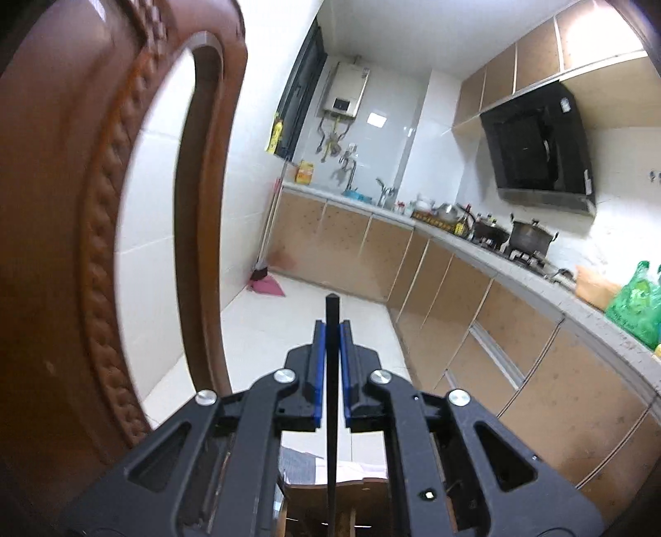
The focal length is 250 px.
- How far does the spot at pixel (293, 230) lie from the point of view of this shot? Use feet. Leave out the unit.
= 6.9
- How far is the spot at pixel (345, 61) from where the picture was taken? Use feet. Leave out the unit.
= 6.6
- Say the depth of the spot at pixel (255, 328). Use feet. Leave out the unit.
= 4.5
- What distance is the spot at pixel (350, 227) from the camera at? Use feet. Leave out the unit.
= 6.7
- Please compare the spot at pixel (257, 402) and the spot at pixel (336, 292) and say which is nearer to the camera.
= spot at pixel (257, 402)
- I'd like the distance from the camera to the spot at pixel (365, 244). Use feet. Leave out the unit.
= 6.8
